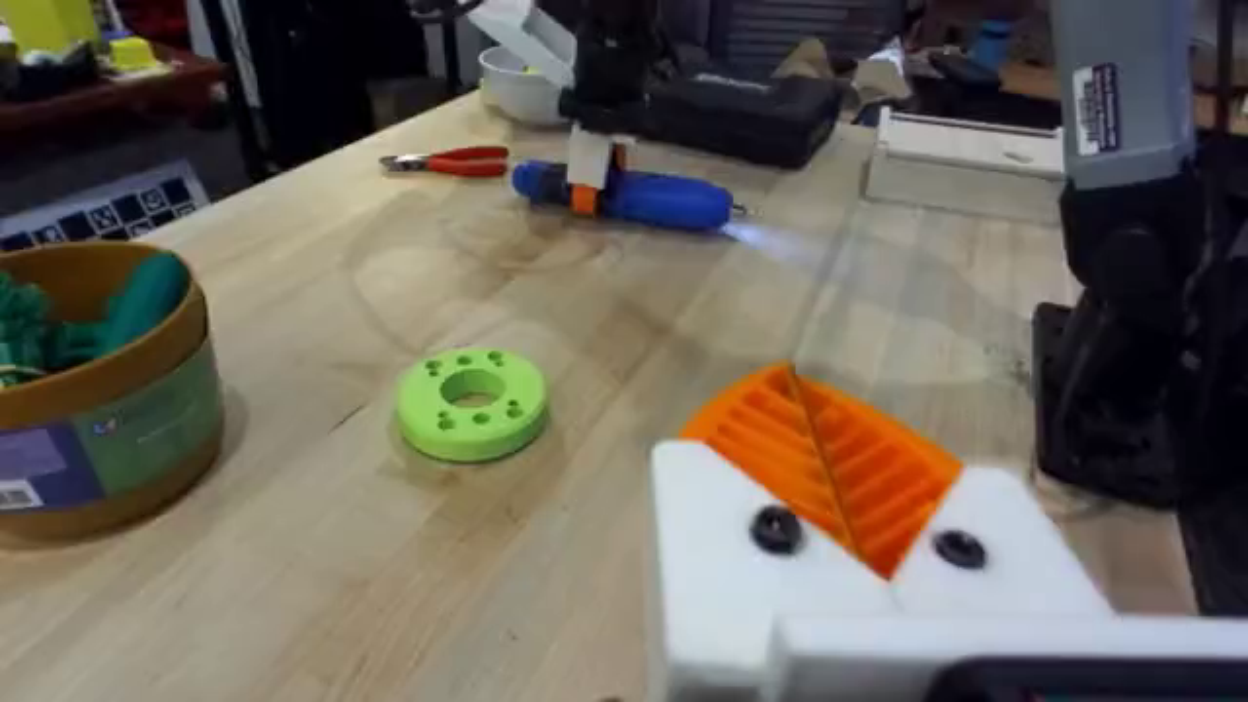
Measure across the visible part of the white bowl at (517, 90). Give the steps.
Real size: about 11.3 cm
Opposite edges: (480, 61), (561, 122)
Apparent size = sqrt((561 - 480)^2 + (122 - 61)^2) = 101 px
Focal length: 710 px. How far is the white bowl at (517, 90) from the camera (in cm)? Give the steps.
Distance from the camera = focal length * real size / apparent size = 710 * 11.3 / 101 = 79.4 cm
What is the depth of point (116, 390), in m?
0.314
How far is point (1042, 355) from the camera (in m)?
0.489
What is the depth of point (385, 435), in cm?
41.6
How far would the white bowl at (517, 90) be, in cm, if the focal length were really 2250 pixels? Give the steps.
Distance from the camera = focal length * real size / apparent size = 2250 * 11.3 / 101 = 251.7 cm
